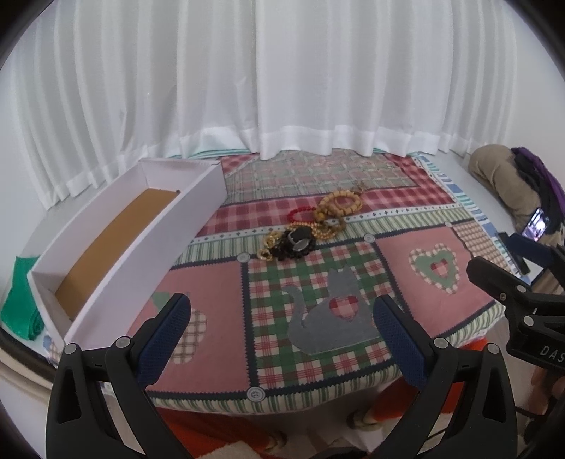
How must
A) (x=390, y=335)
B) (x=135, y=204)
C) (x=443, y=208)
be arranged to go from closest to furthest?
(x=390, y=335), (x=443, y=208), (x=135, y=204)

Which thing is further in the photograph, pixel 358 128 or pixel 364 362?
pixel 358 128

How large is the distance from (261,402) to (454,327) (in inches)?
12.56

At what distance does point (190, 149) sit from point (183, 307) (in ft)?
2.42

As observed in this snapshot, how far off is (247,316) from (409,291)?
0.887ft

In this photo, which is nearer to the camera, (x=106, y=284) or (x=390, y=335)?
(x=390, y=335)

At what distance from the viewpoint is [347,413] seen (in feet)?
1.78

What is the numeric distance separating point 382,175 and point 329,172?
0.16 m

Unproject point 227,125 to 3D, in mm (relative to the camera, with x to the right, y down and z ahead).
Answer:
(-183, -375, 673)

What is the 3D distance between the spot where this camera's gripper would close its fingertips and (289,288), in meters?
0.21

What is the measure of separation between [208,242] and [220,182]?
0.479 feet

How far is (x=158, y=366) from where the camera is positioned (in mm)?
65

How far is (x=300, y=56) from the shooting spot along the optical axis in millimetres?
488

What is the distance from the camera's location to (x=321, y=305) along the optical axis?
0.31m

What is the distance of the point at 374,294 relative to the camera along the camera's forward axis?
32.1 cm

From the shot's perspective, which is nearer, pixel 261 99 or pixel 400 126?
pixel 261 99

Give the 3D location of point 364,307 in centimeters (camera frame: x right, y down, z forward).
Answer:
(12.9, 11.4, 30.5)

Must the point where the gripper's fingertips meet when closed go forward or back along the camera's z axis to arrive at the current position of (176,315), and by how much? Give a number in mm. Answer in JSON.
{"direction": "back", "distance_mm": 41}

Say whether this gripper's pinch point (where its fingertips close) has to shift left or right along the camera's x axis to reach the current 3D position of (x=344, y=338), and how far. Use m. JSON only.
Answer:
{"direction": "right", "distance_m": 0.090}

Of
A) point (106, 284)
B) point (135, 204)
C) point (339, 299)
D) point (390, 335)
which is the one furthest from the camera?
point (135, 204)

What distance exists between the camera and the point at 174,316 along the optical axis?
8.7 centimetres

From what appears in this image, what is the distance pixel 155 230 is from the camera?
1.039ft

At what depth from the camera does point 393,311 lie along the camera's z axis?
0.09m

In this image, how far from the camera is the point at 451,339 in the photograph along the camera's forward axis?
0.24 meters

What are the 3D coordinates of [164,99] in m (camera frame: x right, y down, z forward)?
(-0.382, -0.445, 0.543)

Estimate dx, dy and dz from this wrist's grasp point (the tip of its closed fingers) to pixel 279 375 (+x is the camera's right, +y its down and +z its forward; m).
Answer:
(-0.001, 0.146, 0.106)

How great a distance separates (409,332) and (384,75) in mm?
737
